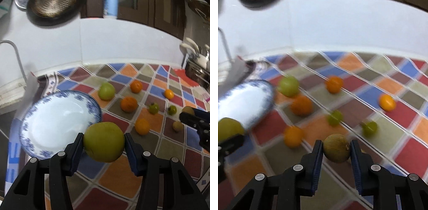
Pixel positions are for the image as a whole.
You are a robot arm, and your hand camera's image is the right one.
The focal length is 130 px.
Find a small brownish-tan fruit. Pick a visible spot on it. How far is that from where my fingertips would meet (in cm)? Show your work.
Where the fingertips would meet: pixel (337, 144), depth ≈ 12.9 cm
Small brownish-tan fruit: pixel (337, 148), depth ≈ 10.5 cm
Ahead = object depth − fingertip depth = 10.5 − 12.9 = -2.4 cm
Right of the fingertips ≈ -0.1 cm
Down from the fingertips ≈ -0.3 cm
Total distance = √(ahead² + right² + down²) = √((-2.4)² + (-0.1)² + (-0.3)²) = 2.4 cm
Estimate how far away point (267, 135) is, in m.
0.214
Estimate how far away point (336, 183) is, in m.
0.159
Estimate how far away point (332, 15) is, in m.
0.332
